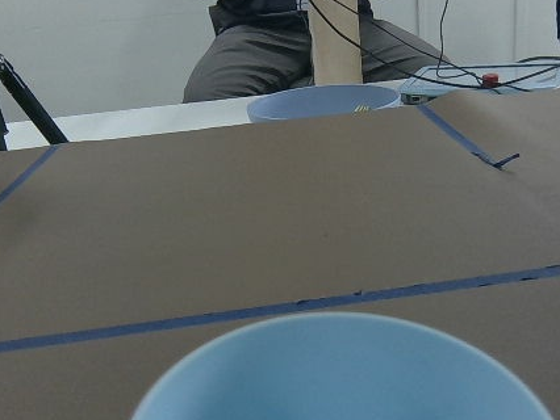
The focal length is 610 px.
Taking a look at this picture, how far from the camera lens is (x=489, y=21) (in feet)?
8.230

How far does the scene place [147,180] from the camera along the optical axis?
54.0 cm

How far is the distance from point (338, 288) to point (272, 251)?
65mm

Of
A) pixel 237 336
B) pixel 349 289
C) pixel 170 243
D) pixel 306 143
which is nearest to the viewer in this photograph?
pixel 237 336

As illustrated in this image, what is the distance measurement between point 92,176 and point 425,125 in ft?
1.059

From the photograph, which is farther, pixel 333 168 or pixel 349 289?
pixel 333 168

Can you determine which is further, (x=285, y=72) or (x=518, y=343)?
(x=285, y=72)

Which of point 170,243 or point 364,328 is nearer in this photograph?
point 364,328

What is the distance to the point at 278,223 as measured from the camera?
0.419m

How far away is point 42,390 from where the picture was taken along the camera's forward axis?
0.278 m

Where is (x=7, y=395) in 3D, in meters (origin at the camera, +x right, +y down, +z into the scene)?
(-0.120, 0.082, 0.279)

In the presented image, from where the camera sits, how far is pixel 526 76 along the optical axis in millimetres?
1079

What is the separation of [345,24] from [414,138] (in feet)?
2.361

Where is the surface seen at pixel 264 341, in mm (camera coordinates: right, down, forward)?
(-4, 33, 154)

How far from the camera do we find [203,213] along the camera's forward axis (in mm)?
453

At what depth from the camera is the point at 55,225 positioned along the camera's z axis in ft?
1.524

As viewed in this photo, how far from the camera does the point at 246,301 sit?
32.8 centimetres

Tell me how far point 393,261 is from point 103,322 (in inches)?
6.35

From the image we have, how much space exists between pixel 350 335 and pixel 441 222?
253 millimetres

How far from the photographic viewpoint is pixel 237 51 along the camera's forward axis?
4.875 feet

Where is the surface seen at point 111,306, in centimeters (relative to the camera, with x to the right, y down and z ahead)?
(-9.1, 5.3, 34.1)

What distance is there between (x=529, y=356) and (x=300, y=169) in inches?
11.71

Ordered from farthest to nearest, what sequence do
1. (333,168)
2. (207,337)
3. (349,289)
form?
(333,168) > (349,289) > (207,337)
